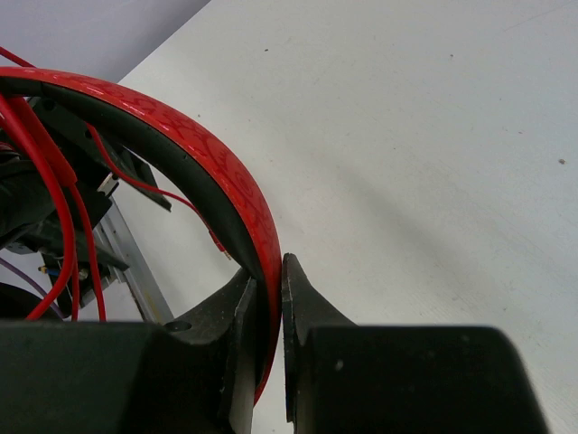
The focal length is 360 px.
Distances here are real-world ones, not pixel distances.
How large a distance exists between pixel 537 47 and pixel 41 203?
0.584m

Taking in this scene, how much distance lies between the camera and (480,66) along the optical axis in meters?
0.471

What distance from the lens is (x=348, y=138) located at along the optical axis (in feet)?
1.639

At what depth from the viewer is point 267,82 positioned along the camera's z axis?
1.952ft

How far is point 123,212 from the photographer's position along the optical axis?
23.56 inches

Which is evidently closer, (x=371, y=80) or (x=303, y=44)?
(x=371, y=80)

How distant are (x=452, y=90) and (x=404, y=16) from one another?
168 millimetres

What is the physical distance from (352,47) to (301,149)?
0.195 meters

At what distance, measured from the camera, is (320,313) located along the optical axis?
0.090 meters

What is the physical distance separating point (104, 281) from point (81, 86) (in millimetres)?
516

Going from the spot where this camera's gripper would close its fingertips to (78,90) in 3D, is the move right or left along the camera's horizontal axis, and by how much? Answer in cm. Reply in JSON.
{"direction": "left", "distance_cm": 6.0}

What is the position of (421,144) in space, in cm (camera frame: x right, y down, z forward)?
(17.2, -10.2, 45.9)

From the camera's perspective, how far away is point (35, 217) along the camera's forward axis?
0.890 ft

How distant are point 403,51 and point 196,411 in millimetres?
582

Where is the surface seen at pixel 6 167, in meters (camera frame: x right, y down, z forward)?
(-0.208, -0.040, 0.257)

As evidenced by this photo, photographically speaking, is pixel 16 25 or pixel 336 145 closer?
pixel 336 145

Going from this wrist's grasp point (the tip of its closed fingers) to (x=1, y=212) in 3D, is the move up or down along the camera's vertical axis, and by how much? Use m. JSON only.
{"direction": "up", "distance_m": 0.023}

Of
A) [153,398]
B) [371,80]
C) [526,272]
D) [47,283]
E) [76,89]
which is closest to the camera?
[153,398]

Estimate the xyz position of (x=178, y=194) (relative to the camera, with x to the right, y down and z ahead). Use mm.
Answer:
(-179, -44, 570)

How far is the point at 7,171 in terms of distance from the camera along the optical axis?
0.845 ft

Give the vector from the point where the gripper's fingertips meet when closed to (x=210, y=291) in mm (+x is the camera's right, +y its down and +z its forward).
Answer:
(-101, 78, 334)

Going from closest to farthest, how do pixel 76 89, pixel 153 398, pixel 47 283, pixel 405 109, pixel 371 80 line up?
1. pixel 153 398
2. pixel 76 89
3. pixel 405 109
4. pixel 371 80
5. pixel 47 283

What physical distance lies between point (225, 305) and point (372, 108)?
0.471 meters

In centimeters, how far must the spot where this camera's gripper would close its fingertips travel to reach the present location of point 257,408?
32.5

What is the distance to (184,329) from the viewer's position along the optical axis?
0.075 meters

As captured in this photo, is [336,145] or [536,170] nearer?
[536,170]

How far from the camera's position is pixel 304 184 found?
49.6cm
